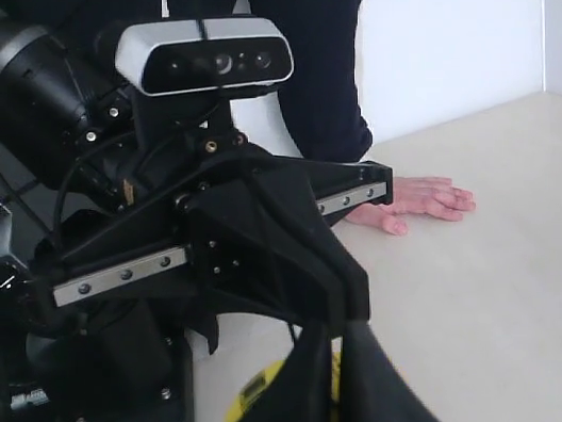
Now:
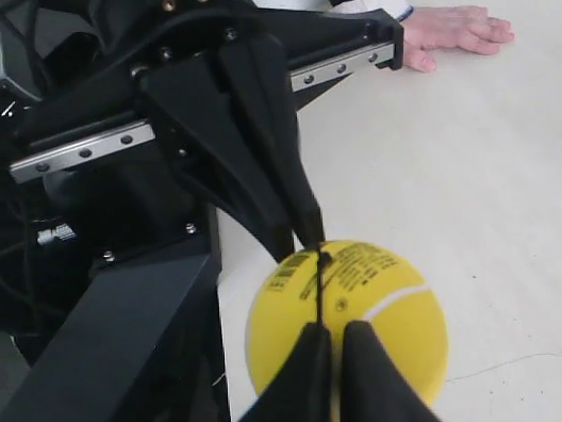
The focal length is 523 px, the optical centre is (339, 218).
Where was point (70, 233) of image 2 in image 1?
[44, 399]
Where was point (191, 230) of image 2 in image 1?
[166, 396]
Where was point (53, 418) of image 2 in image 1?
out of view
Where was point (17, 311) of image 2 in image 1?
out of view
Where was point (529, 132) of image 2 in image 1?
[494, 296]
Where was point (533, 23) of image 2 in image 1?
[492, 193]
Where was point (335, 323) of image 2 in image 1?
moved
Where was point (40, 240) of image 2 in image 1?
[13, 405]
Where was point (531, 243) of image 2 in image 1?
[502, 411]
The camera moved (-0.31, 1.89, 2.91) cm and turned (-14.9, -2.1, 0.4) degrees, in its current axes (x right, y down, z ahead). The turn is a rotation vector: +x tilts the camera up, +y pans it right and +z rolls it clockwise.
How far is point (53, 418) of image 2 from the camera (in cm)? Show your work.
Same point in image 1: out of view, so can't triangulate
Depth by eye ≈ 35.0 cm
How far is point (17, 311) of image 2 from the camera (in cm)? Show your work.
Same point in image 1: out of view, so can't triangulate
Depth by eye ≈ 43.5 cm
